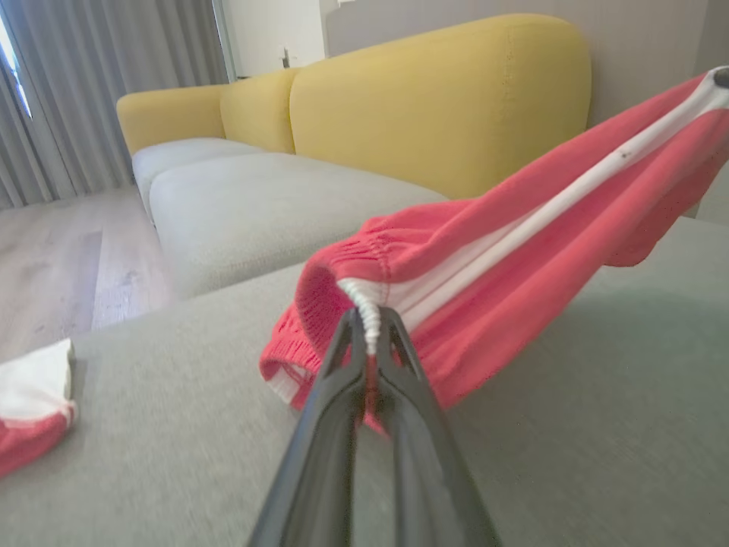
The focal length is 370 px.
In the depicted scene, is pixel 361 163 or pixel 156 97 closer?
pixel 361 163

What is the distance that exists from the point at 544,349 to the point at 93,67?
3711 mm

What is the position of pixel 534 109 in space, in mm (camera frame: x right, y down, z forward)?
(339, -325, 738)

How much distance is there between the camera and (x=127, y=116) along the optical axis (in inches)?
92.23

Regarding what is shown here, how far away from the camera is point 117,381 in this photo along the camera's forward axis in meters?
0.263

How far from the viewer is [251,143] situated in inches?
82.17

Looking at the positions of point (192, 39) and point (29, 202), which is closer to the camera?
point (29, 202)

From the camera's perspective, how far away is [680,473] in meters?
0.177

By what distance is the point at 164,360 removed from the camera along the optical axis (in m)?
0.282

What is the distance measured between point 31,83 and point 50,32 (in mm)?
384

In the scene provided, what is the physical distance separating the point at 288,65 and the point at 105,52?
1.721 metres

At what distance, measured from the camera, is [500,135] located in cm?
74.7

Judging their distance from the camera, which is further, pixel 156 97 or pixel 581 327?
pixel 156 97

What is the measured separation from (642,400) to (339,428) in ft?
0.773

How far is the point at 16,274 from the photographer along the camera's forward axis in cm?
152.0

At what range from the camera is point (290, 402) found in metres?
0.224

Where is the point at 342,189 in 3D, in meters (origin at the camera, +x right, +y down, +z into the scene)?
(-0.046, -0.181, 0.810)
